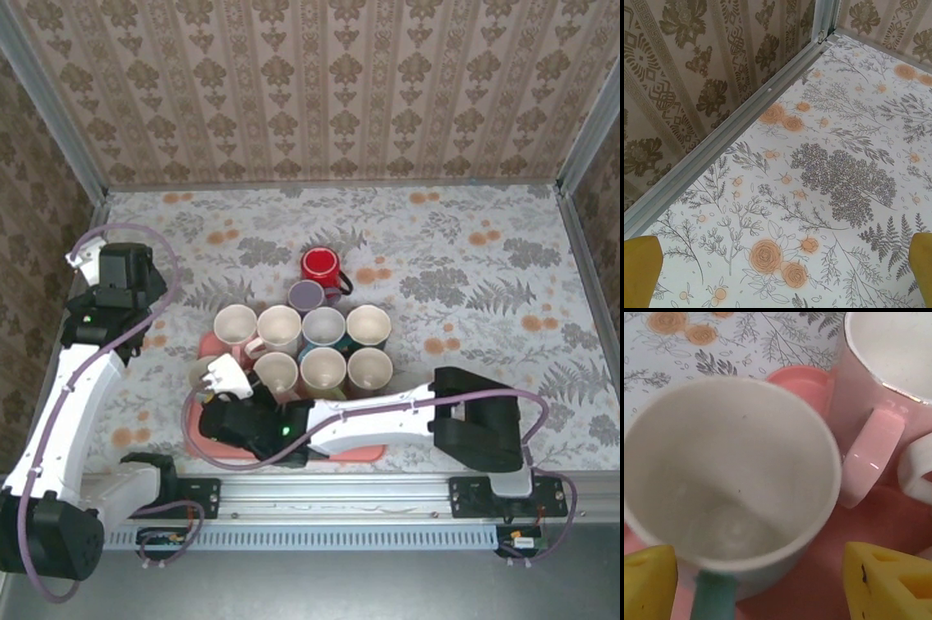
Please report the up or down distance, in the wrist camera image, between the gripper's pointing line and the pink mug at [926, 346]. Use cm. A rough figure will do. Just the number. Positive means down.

-4

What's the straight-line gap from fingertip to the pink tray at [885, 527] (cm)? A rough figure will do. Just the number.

14

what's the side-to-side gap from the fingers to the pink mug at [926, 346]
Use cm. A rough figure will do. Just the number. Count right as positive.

9

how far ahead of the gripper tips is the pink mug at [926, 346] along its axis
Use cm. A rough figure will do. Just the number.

11

